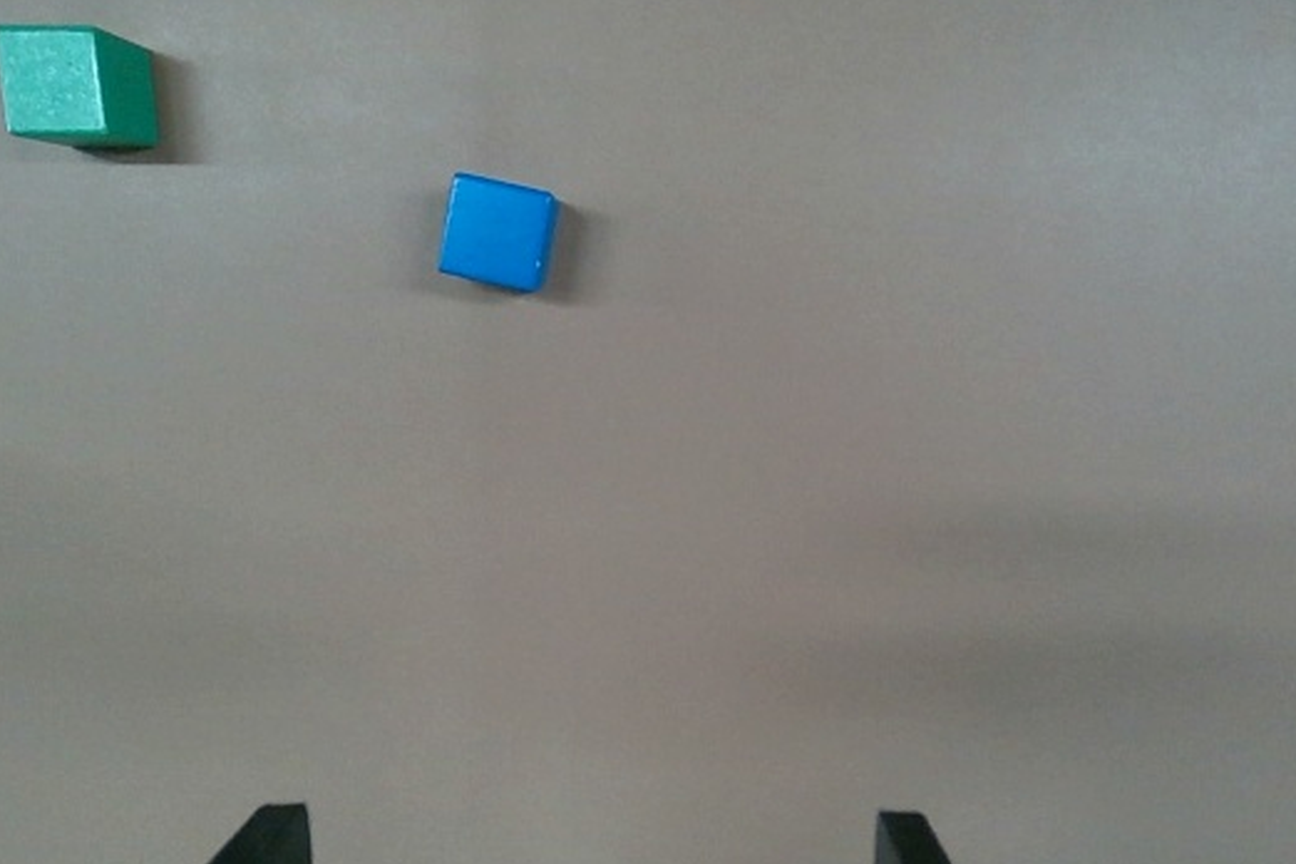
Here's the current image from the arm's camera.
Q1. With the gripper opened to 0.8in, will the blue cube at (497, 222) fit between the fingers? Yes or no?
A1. No.

